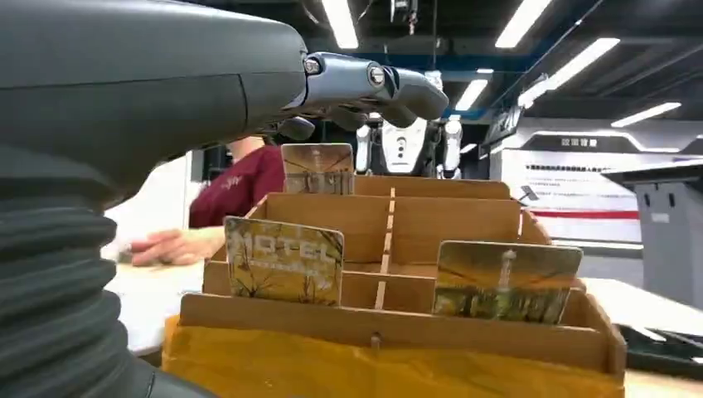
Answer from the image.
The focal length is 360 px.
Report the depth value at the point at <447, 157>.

220.9 centimetres

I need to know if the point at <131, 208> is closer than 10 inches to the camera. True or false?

false

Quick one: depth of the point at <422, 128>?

225.4 centimetres

